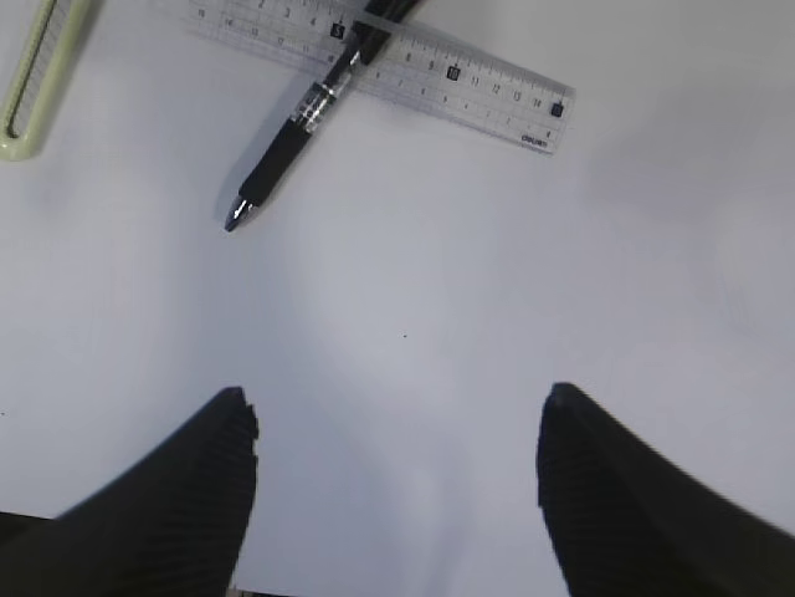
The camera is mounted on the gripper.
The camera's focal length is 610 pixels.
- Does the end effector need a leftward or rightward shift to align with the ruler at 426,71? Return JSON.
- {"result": "right"}
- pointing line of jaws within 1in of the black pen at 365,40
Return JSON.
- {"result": false}
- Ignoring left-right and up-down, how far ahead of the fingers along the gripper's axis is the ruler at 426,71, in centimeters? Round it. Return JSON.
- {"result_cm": 17}
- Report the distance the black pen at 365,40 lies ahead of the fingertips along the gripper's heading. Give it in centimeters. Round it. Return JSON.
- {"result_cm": 17}
